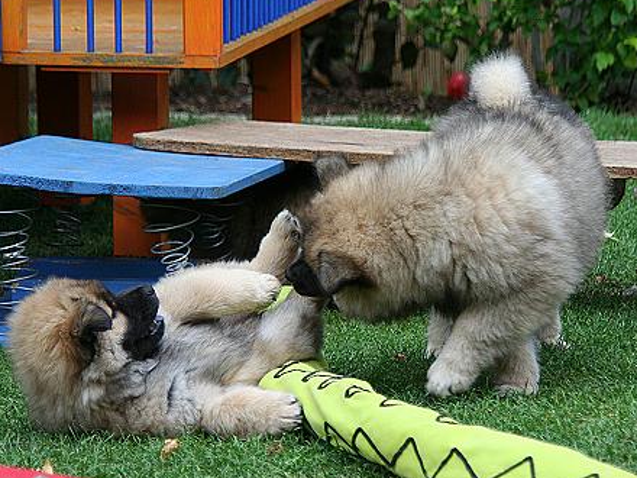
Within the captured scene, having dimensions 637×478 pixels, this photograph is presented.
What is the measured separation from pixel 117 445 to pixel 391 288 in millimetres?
967

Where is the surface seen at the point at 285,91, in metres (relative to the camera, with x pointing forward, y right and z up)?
(8.15, -0.19, 0.86)

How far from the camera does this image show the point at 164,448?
4.13 m

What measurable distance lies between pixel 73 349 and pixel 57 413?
0.29m

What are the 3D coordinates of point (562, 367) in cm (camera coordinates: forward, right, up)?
(504, 89, -47)

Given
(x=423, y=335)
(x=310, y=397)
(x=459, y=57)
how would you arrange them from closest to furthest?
(x=310, y=397) → (x=423, y=335) → (x=459, y=57)

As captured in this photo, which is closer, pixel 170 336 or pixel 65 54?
pixel 170 336

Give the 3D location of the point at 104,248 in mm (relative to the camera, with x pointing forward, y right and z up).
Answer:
(7169, -1101, -49)

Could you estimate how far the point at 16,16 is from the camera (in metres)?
6.18

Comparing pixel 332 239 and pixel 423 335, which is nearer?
pixel 332 239

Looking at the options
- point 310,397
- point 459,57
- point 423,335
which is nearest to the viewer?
point 310,397

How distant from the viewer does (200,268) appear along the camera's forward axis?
4.67m

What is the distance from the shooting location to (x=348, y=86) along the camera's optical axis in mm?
12262

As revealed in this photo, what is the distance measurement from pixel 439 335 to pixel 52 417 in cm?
148

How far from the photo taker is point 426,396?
462 cm

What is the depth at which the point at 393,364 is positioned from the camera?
514 cm

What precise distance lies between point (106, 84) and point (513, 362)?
8.55 metres

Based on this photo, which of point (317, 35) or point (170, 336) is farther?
point (317, 35)

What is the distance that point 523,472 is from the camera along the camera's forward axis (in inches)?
135

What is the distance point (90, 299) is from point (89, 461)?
1.56ft

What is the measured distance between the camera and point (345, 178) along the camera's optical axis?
14.8 ft

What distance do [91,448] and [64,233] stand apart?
127 inches

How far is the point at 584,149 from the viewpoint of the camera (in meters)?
4.99
